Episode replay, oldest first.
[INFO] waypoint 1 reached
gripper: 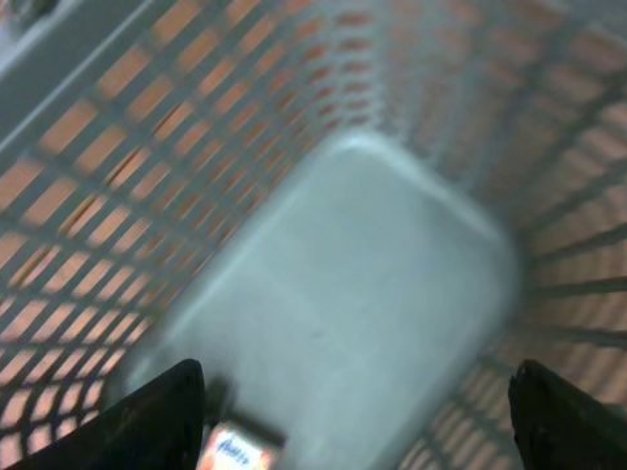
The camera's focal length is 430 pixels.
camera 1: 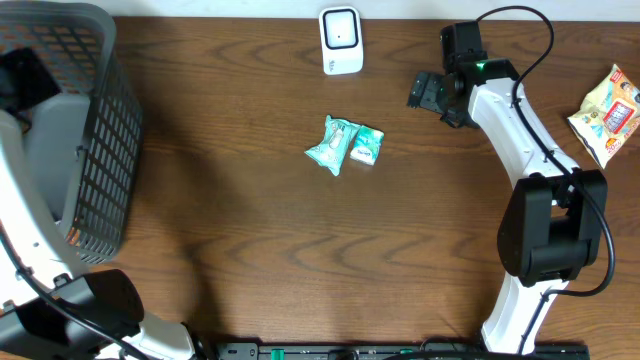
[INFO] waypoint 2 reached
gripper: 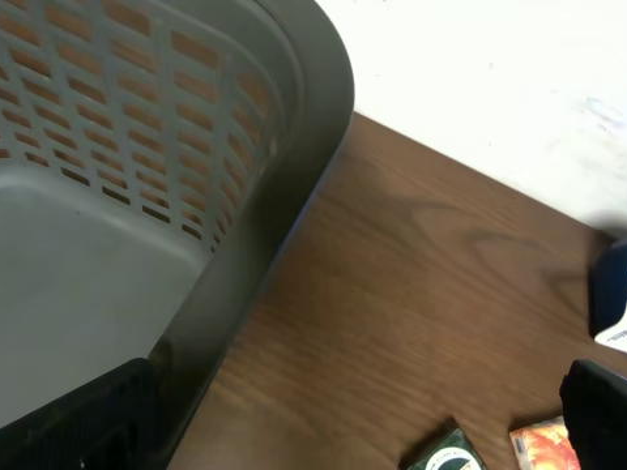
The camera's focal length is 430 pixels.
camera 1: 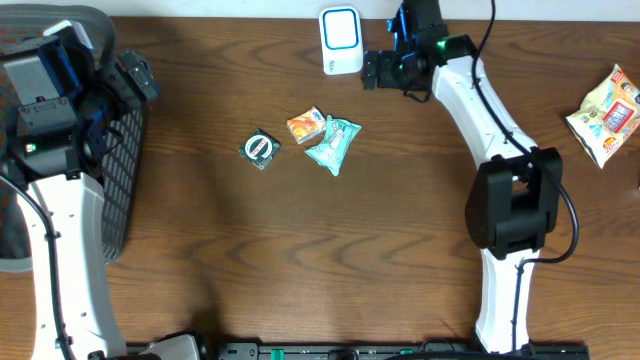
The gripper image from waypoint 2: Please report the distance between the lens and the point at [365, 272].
0.433 m
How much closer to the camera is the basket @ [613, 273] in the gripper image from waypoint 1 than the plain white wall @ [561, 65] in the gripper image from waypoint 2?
0.139 m
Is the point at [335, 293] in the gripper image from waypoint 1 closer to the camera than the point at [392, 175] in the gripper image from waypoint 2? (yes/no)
yes
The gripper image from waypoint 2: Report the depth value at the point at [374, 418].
0.376 m
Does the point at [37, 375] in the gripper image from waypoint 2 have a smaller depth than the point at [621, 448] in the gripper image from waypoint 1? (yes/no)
no
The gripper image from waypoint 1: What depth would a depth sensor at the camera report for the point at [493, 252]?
0.362 m
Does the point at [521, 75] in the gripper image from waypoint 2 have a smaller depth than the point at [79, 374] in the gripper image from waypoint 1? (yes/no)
no
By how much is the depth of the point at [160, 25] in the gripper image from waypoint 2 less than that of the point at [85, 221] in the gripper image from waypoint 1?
0.052 m
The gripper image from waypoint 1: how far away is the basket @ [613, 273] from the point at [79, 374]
0.375 m
